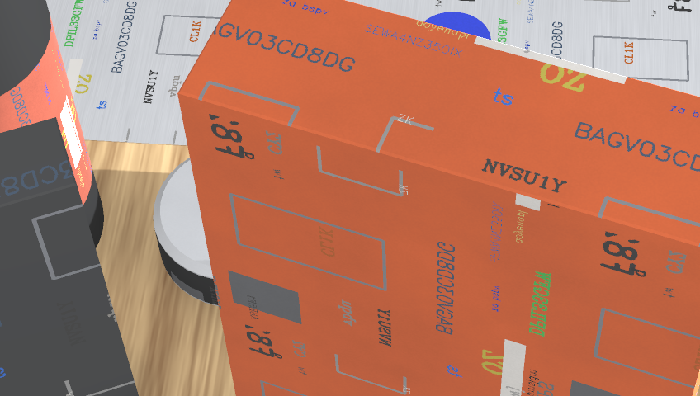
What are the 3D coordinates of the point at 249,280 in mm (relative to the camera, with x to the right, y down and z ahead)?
(-40, 33, 659)

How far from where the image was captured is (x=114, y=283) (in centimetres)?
86.4

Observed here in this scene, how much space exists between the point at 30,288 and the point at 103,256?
0.546ft

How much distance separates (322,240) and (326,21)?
3.24 inches

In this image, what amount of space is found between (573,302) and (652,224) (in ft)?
0.20

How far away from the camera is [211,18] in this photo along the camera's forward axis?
6.254ft

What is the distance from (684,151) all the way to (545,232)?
53 millimetres

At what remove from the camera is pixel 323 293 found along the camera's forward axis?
0.65 metres

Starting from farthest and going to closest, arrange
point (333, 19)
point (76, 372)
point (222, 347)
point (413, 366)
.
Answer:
1. point (222, 347)
2. point (76, 372)
3. point (413, 366)
4. point (333, 19)

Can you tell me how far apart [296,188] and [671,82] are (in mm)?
1298

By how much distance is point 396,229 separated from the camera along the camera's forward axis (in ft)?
1.93

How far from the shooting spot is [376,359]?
2.202 feet

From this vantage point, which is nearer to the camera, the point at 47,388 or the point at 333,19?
the point at 333,19

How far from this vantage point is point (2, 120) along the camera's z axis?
2.465 ft

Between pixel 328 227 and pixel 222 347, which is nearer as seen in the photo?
pixel 328 227

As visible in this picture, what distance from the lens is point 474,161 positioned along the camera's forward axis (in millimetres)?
550

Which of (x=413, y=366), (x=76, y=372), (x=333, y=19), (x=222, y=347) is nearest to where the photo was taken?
(x=333, y=19)

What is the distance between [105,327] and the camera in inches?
29.56

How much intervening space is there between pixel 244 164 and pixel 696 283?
163 mm

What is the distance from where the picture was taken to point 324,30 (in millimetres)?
585

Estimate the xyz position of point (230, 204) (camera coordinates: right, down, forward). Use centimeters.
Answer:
(-4.4, 0.2, 61.8)

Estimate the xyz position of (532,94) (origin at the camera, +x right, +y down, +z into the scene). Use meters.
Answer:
(0.062, -0.035, 0.565)

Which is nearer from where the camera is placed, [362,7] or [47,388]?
[362,7]
